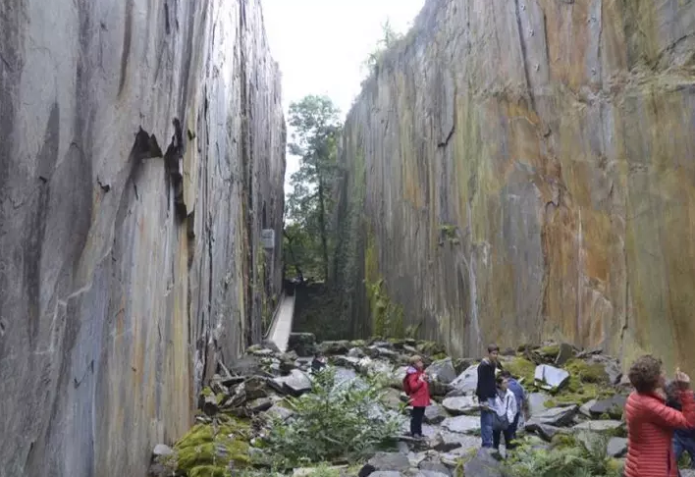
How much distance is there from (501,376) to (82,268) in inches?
197

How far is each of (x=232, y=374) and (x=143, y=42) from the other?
28.2ft

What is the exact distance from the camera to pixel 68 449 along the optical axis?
386cm

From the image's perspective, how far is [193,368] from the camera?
30.6 ft

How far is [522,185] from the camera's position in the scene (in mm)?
12105

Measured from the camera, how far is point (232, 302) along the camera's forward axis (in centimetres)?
1489

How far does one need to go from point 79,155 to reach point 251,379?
788cm

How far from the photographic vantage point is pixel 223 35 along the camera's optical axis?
1393 cm

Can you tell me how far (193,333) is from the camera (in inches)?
373

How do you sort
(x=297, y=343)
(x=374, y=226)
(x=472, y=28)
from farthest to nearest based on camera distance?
(x=374, y=226) > (x=297, y=343) > (x=472, y=28)

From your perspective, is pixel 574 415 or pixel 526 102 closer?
pixel 574 415

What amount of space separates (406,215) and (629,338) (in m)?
12.1

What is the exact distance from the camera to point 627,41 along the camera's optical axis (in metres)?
8.94

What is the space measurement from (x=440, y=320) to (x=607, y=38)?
9026mm

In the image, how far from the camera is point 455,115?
15464mm

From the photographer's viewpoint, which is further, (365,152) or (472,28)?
(365,152)

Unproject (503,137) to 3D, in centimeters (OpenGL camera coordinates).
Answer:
(296, 191, -1273)

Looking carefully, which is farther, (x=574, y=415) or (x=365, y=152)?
(x=365, y=152)

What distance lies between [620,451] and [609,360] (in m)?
3.23

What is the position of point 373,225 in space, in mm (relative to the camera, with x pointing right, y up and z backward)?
(1028, 523, -26464)

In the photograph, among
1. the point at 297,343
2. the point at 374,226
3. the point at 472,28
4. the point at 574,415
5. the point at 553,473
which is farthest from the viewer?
the point at 374,226

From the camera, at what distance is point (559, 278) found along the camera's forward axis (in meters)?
11.0

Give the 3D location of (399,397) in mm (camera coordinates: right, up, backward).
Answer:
(833, -2578, -10809)
